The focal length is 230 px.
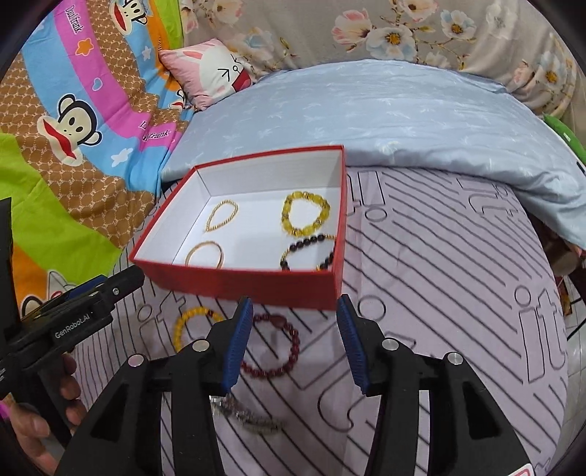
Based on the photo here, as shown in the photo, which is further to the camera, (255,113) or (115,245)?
(255,113)

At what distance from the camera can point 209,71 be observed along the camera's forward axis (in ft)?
2.152

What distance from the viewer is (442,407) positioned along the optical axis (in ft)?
0.160

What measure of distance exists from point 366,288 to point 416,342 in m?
0.070

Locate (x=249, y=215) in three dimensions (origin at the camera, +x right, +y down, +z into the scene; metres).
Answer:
(-0.061, -0.042, 0.306)

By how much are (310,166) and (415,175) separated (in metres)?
0.155

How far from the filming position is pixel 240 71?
773 millimetres

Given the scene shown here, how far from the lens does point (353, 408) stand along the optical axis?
14.0 centimetres

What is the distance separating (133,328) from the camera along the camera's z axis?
0.226 metres

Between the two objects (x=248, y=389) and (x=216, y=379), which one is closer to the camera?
(x=216, y=379)

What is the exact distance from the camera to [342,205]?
189 millimetres

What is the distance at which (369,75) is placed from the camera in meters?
0.621

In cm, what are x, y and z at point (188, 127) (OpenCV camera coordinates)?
(-33.2, -37.6, 59.2)

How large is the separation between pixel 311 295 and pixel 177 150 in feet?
1.654

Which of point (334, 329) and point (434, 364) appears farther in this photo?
point (334, 329)

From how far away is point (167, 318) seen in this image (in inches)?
8.96

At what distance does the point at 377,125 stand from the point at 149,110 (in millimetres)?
644

